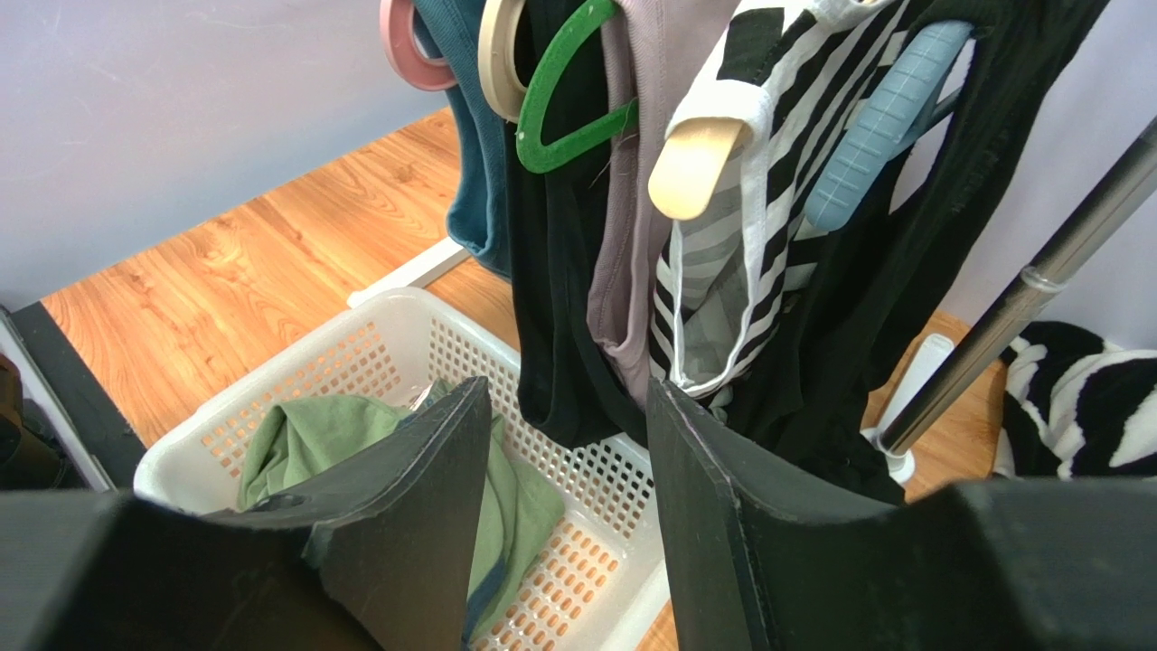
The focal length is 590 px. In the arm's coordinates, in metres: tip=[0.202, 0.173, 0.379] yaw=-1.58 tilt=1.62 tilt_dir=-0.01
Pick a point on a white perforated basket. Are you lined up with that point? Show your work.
White perforated basket: pixel (399, 342)
Spot straight below the gripper: below the picture
Error right in the picture: about -0.150 m
Error up in the picture: about 0.269 m
Picture right, in the arm's axes = (cos(yaw), sin(yaw)) = (cos(-1.58), sin(-1.58)) = (-0.009, -1.000)
Picture up, in the arm's axes = (-sin(yaw), cos(yaw)) = (1.000, -0.009)
Move = error right * picture right + error up * picture up = -0.150 * (-0.009, -1.000) + 0.269 * (1.000, -0.009) = (0.270, 0.148) m
Goal = tip + move = (0.202, 0.173) + (0.270, 0.148) = (0.472, 0.321) m
Distance to move = sqrt(0.270^2 + 0.148^2) = 0.308 m
Lined up (within 0.02 m)? 0.308 >= 0.02, so no
